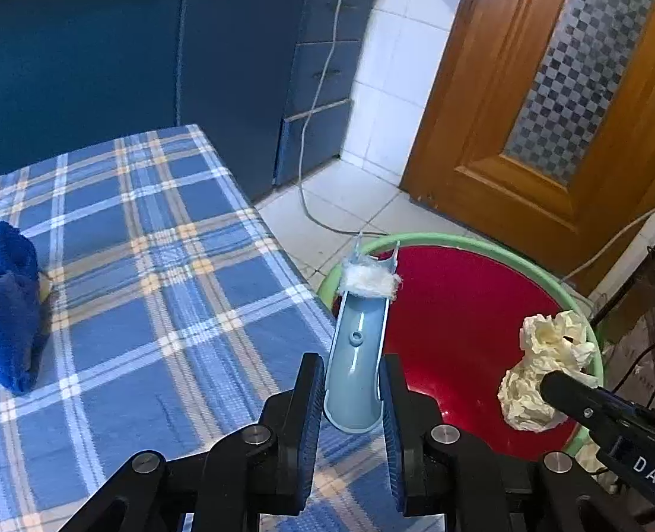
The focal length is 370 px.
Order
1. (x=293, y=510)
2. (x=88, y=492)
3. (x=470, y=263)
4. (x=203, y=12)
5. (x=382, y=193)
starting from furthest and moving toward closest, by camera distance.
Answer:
(x=382, y=193) > (x=203, y=12) > (x=470, y=263) > (x=88, y=492) > (x=293, y=510)

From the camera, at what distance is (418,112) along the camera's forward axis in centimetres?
120.5

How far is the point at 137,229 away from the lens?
25.0 centimetres

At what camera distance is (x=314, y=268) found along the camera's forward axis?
1.042 m

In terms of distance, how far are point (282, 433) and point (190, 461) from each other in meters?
0.024

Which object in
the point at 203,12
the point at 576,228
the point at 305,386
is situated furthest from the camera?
the point at 576,228

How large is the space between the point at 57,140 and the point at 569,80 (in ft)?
4.184

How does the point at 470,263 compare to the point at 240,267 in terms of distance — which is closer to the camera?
the point at 240,267

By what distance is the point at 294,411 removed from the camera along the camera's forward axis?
0.293 ft

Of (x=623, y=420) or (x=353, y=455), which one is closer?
(x=623, y=420)

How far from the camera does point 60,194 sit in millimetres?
265

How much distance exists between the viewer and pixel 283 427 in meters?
0.084

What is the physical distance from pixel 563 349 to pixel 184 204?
288 mm

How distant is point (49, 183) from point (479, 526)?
1.292 feet

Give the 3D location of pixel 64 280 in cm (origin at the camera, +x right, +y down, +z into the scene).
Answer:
(-18.2, 1.0, 20.6)

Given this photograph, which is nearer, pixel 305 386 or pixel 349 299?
pixel 305 386

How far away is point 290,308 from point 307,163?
1.136m

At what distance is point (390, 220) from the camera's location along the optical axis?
4.110 feet

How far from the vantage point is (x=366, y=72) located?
47.55 inches

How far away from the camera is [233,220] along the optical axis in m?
0.273

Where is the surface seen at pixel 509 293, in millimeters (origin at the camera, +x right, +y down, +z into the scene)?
(186, 29, 343)

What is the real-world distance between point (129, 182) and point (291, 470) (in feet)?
0.986

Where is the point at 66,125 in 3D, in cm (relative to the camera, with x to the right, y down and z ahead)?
(-45.8, -24.1, 48.1)
